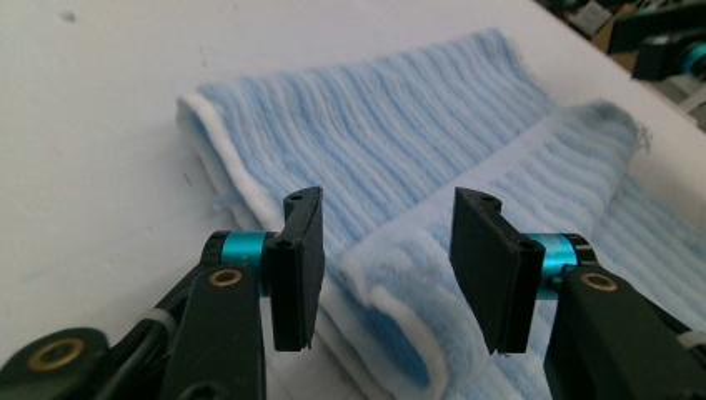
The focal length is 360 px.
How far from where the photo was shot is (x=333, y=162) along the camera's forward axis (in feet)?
0.55

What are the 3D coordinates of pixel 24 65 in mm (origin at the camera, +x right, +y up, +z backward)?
(-127, 52, -139)

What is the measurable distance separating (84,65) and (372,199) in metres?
0.13

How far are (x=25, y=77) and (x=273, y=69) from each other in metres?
0.10

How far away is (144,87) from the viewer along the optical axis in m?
0.15

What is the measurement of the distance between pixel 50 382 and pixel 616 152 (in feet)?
1.01

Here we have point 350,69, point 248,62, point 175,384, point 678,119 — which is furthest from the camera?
point 678,119

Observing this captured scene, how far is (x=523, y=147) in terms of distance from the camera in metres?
0.23

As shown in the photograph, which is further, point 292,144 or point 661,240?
point 661,240

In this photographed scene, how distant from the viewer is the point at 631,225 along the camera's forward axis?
0.720 feet

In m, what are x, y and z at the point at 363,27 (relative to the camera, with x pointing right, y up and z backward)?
(0.008, 0.124, -0.258)

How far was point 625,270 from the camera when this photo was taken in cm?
19.5

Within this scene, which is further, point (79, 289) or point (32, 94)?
point (32, 94)

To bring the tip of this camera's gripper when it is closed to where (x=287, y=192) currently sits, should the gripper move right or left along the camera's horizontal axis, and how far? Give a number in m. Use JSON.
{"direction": "left", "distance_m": 0.035}

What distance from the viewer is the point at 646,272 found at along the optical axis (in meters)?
0.20

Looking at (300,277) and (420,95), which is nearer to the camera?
(300,277)

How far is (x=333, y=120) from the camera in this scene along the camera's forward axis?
0.18 metres

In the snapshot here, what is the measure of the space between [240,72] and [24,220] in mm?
110

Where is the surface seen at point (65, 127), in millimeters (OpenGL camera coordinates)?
(-104, 26, -130)

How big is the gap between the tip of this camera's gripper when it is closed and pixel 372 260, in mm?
19

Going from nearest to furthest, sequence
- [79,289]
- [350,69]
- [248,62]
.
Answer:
1. [79,289]
2. [248,62]
3. [350,69]

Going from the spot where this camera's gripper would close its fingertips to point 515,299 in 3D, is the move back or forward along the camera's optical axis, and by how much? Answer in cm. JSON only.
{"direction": "back", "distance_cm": 4.1}

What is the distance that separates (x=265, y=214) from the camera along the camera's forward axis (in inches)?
4.52

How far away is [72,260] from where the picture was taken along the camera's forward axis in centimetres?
10.6

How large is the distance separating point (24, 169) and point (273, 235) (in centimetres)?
9.7

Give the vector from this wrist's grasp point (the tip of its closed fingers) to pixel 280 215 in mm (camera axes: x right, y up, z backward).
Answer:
(-34, 2, -8)

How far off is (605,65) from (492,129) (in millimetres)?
307
